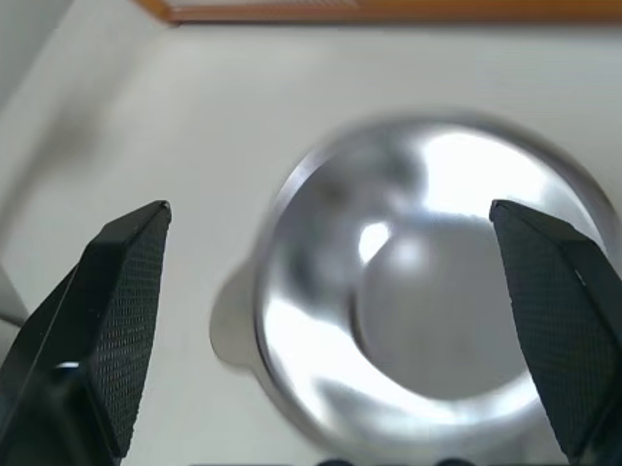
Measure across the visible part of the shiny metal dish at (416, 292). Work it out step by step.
True size ≈ 13.0 cm
Opposite edges: (336, 447), (502, 129)
Apparent size = sqrt((502 - 336)^2 + (447 - 129)^2) = 359 px
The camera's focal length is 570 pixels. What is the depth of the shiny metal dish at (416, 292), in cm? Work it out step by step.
Depth = focal length * true size / apparent size = 570 * 13.0 / 359 = 20.6 cm
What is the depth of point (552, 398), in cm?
8.6
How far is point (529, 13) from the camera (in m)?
0.234
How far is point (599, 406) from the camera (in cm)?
7.4
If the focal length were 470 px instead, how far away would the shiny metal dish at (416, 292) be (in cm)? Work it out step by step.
Depth = focal length * true size / apparent size = 470 * 13.0 / 359 = 17.0 cm
